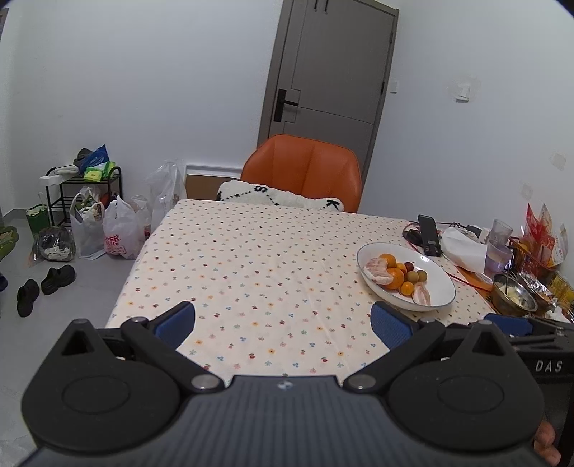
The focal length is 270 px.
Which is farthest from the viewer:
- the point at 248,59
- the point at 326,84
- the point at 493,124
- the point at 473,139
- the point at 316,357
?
the point at 326,84

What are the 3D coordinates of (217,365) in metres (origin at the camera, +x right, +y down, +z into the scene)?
(-0.076, 0.141, 0.272)

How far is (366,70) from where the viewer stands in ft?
5.274

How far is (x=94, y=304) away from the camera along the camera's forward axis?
1.145 m

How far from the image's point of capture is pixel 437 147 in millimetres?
1232

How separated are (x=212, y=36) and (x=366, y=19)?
3.674ft

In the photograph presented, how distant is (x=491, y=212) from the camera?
2.947ft

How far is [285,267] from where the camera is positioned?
1.554ft

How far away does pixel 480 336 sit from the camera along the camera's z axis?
0.236ft

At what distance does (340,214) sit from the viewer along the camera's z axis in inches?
29.53

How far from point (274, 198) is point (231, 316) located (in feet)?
2.209

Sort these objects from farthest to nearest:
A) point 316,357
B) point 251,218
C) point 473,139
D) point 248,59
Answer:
1. point 248,59
2. point 473,139
3. point 251,218
4. point 316,357

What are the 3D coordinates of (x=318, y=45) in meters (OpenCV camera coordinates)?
(0.237, -1.348, 1.481)

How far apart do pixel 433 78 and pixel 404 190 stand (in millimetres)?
743

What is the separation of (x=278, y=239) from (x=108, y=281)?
129.9 centimetres

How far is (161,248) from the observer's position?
1.491ft

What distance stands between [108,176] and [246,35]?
4.335ft

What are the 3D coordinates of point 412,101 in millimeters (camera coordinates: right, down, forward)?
(823, -894, 1415)

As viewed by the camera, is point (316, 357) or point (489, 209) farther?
point (489, 209)

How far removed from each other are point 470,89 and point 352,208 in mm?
929

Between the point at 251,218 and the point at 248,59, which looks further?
the point at 248,59

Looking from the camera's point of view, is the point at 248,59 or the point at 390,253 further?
the point at 248,59

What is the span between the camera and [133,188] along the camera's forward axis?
1.751 m
